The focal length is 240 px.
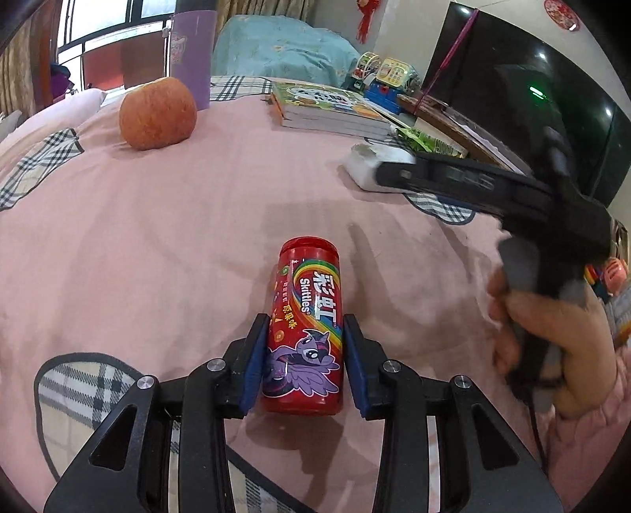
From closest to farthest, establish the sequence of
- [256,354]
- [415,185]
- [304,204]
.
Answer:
[256,354] < [415,185] < [304,204]

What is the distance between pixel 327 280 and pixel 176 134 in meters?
0.225

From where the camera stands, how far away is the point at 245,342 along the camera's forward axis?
0.304 ft

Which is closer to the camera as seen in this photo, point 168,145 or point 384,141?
point 168,145

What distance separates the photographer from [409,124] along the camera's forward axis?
1084 millimetres

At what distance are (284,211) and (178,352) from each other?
12.0 cm

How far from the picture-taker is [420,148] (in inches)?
11.79

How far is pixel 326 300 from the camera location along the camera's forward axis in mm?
108

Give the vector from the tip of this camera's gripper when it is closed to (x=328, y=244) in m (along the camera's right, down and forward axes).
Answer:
(0.014, -0.043, 0.001)

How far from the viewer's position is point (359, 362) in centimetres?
8.1

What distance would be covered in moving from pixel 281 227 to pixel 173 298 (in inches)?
3.36

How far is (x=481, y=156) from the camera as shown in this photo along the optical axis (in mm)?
816

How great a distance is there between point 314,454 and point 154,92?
1.039ft

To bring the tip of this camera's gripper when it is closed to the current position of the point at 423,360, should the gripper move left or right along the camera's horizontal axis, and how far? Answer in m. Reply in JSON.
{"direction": "right", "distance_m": 0.071}

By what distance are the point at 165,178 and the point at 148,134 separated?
0.073 meters

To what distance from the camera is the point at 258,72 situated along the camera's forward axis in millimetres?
1162

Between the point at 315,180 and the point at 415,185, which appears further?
the point at 315,180

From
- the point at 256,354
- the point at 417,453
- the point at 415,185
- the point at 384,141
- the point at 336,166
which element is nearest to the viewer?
the point at 417,453

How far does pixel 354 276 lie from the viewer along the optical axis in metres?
0.152

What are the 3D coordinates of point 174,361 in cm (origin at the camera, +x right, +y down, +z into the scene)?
(-6.2, 4.9, 9.8)

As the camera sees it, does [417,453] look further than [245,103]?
No

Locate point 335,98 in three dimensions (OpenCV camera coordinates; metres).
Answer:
(0.053, -0.271, 0.343)

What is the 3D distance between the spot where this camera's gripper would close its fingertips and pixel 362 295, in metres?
0.040

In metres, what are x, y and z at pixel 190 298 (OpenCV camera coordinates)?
(-0.061, 0.021, 0.120)

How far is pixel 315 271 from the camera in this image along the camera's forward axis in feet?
0.382

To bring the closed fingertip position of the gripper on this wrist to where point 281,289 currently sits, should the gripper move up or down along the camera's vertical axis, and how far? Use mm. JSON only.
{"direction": "up", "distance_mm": 20}

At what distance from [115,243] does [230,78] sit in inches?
18.83
